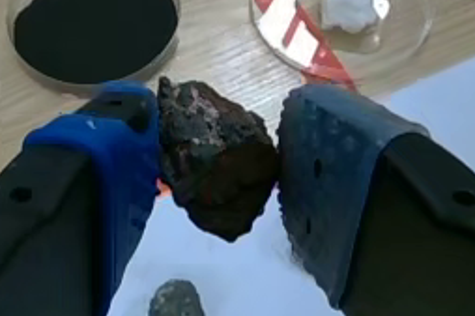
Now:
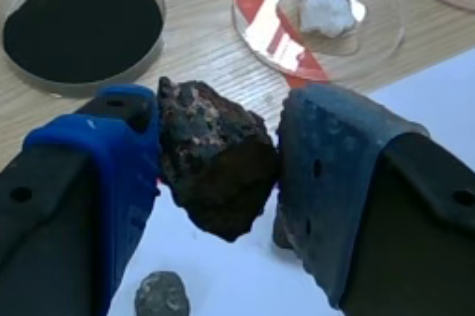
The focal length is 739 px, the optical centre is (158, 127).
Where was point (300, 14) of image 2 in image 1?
[320, 9]
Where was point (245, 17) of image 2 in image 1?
[263, 13]
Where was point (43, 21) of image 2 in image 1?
[55, 17]
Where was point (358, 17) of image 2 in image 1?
[380, 13]
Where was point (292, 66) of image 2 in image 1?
[310, 64]
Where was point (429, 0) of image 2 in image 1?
out of view
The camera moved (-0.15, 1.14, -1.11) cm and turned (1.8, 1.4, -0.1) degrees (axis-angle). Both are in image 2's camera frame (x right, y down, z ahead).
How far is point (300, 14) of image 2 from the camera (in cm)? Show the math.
Match in image 1: (320, 9)
Lens distortion: small
With the camera's turn undone = (320, 9) rotated by (-1.8, -1.4, 0.1) degrees = (301, 33)
Parallax in y = 33 - 14 = 19 px
Pixels from centre = 33 - 127 = -94 px
Depth = (focal length × move down - pixels from centre × move ahead) / parallax = (739 × 1.14 - (-94) × (-1.11)) / 19 = (842.46 - 104.34) / 19 = 738.12 / 19 = 38.8 cm
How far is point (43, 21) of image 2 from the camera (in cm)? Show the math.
Match in image 1: (55, 17)
Lens distortion: small
With the camera's turn undone = (55, 17) rotated by (-1.8, -1.4, 0.1) degrees = (37, 40)
Parallax in y = 40 - 21 = 19 px
Pixels from centre = 40 - 127 = -87 px
Depth = (focal length × move down - pixels from centre × move ahead) / parallax = (739 × 1.14 - (-87) × (-1.11)) / 19 = (842.46 - 96.57) / 19 = 745.89 / 19 = 39.3 cm
